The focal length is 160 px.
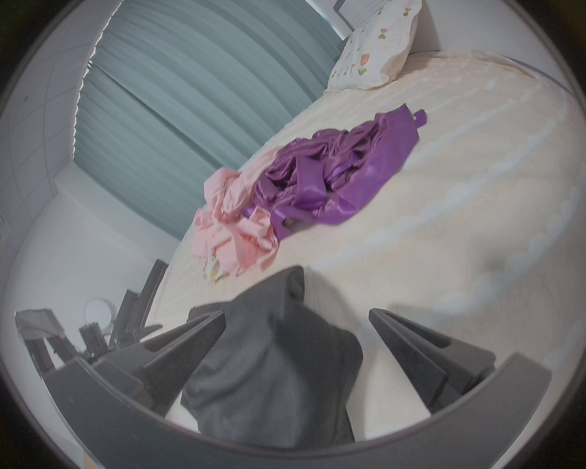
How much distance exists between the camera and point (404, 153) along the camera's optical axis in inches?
6.05

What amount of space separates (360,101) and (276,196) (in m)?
0.393

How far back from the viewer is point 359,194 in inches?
6.59

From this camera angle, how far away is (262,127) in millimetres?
1222

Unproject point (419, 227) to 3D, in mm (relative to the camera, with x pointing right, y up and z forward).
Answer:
(107, 7, 111)

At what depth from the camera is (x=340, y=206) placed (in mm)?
177

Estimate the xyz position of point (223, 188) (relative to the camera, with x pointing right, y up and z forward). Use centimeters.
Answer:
(-14.7, 9.9, 31.4)

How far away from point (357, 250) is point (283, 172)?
6.65 inches

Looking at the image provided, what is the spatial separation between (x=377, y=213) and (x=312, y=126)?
48.6cm

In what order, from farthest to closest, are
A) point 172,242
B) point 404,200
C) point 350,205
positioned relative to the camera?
point 172,242 > point 350,205 > point 404,200

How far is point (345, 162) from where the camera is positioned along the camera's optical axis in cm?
18.8

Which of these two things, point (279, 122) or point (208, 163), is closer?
point (279, 122)

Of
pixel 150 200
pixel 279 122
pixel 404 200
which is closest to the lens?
pixel 404 200

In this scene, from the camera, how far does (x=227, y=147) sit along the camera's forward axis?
1344 millimetres

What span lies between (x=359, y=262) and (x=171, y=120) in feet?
6.233

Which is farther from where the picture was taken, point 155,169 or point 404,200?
point 155,169

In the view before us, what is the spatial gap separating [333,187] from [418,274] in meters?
0.150

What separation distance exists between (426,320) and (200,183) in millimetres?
2041

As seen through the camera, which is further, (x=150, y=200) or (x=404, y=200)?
(x=150, y=200)

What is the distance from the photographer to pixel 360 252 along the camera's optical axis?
140 millimetres

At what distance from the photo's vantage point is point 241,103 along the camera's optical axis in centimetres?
105.9

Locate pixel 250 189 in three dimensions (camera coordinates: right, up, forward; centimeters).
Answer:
(-7.3, 7.9, 26.2)

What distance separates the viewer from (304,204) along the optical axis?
207 mm
